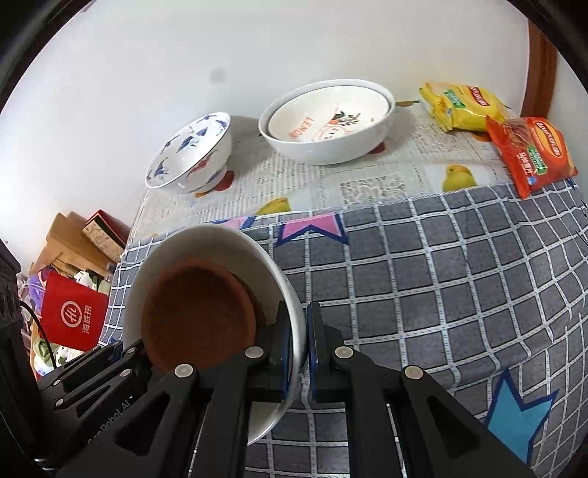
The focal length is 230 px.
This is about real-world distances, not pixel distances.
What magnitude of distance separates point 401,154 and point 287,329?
0.291 metres

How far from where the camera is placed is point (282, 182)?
31.1 cm

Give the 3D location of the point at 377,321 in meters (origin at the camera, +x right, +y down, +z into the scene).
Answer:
(0.072, 0.065, 0.192)

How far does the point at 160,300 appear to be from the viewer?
0.371 feet

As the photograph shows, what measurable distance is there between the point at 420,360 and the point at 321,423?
0.106 metres

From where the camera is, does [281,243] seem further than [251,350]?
Yes

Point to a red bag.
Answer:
[74, 316]

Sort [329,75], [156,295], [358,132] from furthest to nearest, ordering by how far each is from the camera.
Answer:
[329,75] → [358,132] → [156,295]

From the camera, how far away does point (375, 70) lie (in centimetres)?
29.0

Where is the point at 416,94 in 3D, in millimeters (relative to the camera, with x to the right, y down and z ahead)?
(228, -302, 317)

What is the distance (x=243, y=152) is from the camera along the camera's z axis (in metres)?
0.386

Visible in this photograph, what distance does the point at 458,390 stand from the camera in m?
0.135

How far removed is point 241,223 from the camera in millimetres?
283

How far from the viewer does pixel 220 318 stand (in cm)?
11.6

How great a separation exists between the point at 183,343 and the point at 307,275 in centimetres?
14.7

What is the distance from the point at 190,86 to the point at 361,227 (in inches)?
15.39

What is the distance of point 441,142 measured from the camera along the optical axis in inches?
10.33

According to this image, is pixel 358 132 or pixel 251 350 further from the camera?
pixel 358 132
